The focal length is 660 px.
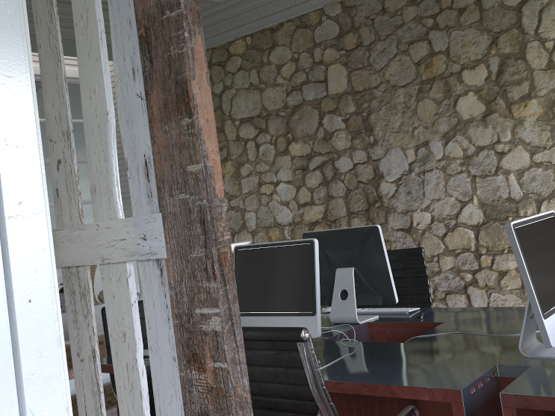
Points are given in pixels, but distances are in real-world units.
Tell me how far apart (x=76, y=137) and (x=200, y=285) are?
12.5 feet

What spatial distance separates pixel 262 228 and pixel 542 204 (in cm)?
220

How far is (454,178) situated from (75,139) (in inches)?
113

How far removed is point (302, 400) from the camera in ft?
6.50

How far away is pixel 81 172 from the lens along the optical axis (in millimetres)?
5149

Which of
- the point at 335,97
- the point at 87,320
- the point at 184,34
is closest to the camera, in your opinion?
the point at 184,34

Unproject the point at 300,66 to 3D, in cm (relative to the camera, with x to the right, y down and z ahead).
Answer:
(17, -107, 494)

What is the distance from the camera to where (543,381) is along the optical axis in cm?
206

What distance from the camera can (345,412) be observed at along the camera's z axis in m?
3.00

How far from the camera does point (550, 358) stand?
7.50 feet

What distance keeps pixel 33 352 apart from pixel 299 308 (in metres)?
1.50

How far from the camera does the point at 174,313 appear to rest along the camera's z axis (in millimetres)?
1725

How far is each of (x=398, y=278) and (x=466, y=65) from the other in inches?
55.6

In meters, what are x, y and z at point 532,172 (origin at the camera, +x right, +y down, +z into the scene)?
(1.52, -0.21, 3.94)

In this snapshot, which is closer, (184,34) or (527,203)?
(184,34)

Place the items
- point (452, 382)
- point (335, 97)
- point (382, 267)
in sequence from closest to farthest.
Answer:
point (452, 382), point (382, 267), point (335, 97)

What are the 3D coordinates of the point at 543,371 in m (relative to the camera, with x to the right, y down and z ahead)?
(0.85, 0.52, 2.15)

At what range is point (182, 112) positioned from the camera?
1.65 metres

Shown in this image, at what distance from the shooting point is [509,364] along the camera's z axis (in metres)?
2.29

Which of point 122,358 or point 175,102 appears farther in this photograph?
point 122,358

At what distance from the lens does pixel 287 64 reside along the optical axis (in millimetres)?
5017

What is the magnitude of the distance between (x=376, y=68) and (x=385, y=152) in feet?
1.93

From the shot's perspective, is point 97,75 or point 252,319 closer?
point 97,75
